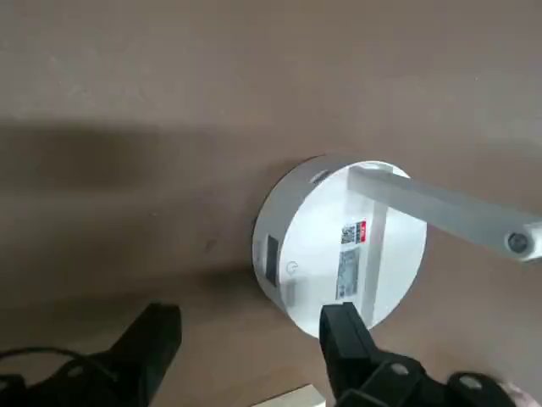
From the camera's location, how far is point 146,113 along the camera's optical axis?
16.4 centimetres

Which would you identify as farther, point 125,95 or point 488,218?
point 125,95

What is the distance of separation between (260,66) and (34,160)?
0.404ft

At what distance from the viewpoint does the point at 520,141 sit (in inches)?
12.61

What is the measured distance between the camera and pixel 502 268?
0.359 m

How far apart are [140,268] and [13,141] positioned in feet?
0.274

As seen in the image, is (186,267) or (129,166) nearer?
(129,166)

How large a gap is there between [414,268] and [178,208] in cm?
16.6

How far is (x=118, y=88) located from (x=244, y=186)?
0.083m

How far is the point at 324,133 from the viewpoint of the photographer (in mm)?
215

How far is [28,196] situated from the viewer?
150 mm

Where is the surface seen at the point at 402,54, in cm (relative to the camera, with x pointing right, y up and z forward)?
(9.1, 10.8, 23.0)

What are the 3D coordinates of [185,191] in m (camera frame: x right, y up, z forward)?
(-0.049, 0.009, 0.182)

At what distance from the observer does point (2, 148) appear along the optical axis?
142 mm

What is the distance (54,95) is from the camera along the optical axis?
0.146m

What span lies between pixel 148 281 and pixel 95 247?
0.112 ft

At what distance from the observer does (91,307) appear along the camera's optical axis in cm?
17.3

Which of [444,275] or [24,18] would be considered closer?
[24,18]

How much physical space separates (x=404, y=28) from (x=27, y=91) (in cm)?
22.7

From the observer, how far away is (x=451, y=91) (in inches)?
10.26

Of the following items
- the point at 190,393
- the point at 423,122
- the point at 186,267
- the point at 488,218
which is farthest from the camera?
the point at 423,122

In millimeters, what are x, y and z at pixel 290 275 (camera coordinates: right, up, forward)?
(9, -38, 182)

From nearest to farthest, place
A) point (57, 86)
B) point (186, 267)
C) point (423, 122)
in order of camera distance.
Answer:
point (57, 86) < point (186, 267) < point (423, 122)
